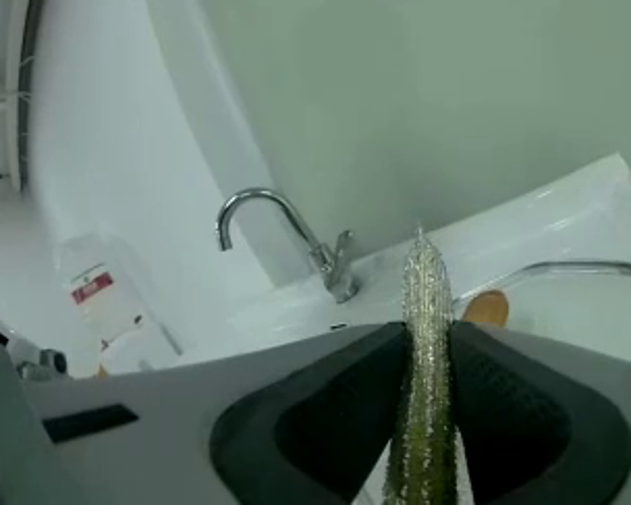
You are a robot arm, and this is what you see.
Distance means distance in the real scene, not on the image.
Kindly provide the distance between pixel (x=227, y=136) and pixel (x=382, y=71). Tell me briefly. Answer: Close to 0.460 metres.
Give me the direct distance from pixel (x=428, y=404) to pixel (x=322, y=19). Tell me briefly. Answer: Somewhere around 0.747 metres.
From this vantage point, how far off is pixel (x=382, y=71)? Tell me briefly. Answer: Somewhere near 0.569 metres.
What's the distance from my viewpoint to pixel (x=179, y=229)? Tell me briefly. Answer: It's roughly 1.005 metres from the lens.
